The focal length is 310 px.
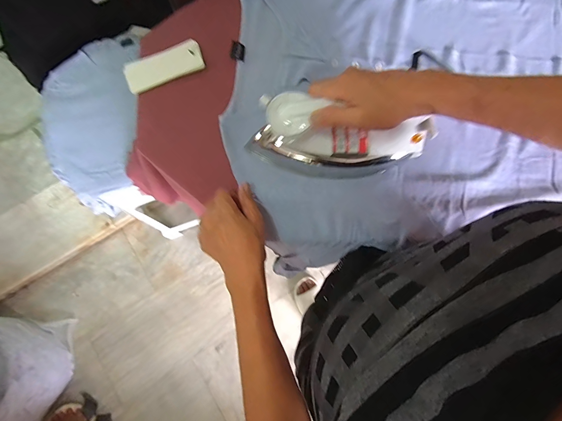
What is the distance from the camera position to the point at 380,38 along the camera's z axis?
18.75 inches

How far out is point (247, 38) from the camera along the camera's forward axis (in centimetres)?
47.9

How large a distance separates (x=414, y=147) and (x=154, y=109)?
381mm

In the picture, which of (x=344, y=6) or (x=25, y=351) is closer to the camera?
(x=344, y=6)

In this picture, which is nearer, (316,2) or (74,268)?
(316,2)

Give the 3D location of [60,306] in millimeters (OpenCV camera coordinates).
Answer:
(-864, 377, 1207)

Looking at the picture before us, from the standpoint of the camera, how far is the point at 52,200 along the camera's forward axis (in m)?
1.24

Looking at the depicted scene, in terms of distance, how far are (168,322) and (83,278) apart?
1.259ft

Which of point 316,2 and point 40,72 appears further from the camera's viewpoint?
point 40,72

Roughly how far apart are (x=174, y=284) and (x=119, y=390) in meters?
0.43

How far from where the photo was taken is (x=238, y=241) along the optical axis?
0.37 meters

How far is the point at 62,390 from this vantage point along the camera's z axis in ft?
3.66

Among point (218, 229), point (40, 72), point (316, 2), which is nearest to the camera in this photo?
point (218, 229)

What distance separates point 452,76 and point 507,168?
234mm

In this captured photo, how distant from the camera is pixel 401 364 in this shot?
176 mm

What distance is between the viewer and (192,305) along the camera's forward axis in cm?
125.4

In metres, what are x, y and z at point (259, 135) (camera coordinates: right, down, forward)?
(-0.031, -0.110, 0.449)

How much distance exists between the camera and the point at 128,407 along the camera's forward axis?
113.5 centimetres

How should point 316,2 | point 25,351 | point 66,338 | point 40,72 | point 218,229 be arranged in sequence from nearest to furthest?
point 218,229, point 316,2, point 40,72, point 25,351, point 66,338

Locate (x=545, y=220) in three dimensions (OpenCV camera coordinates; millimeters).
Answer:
(172, 7, 201)

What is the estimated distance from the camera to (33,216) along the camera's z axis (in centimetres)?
124.3

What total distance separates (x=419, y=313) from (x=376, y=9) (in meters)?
0.48

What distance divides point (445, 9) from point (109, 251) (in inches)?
52.04
